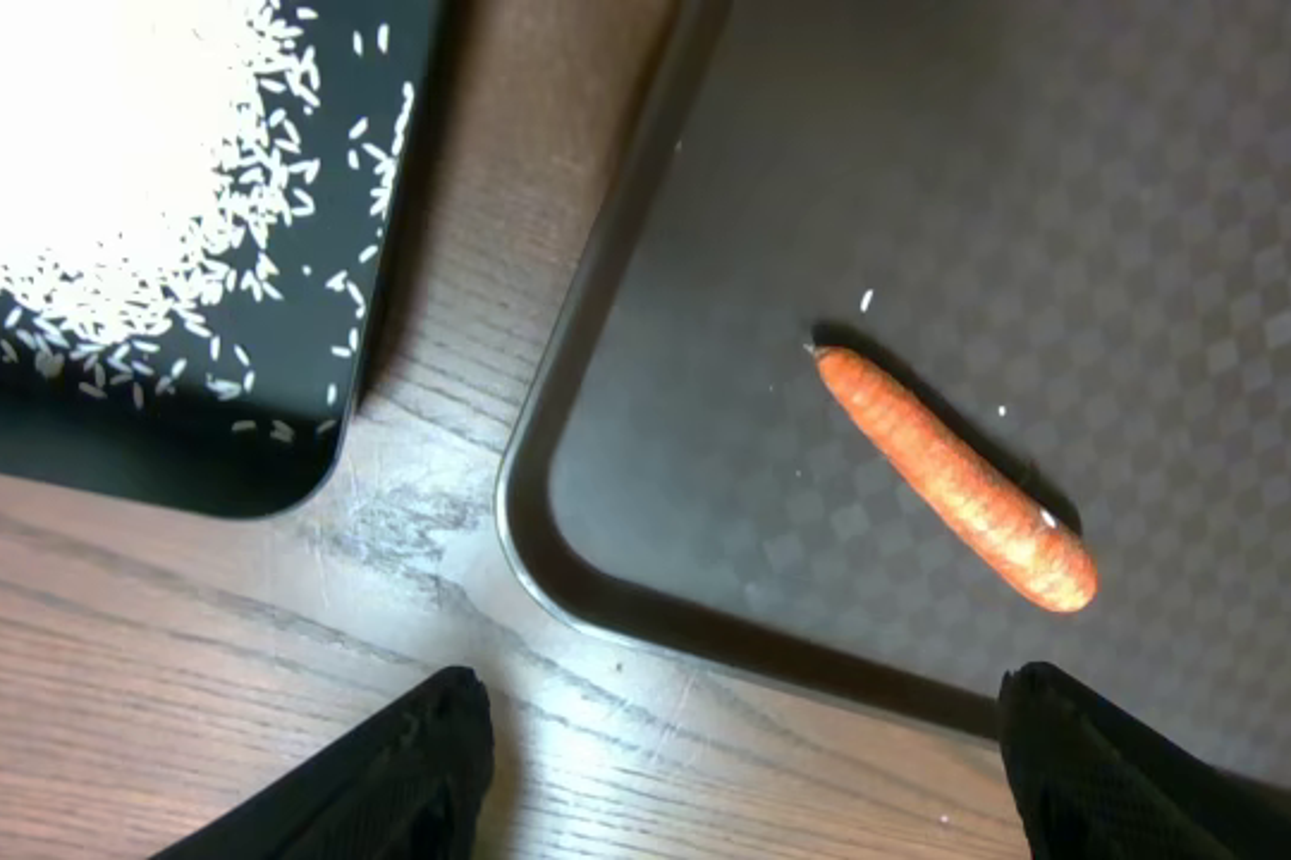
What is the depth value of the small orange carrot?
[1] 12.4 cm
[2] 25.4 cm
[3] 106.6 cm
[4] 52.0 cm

[2] 25.4 cm

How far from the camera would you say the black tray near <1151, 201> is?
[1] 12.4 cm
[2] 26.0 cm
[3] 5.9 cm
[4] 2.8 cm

[2] 26.0 cm

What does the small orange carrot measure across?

2.2 cm.

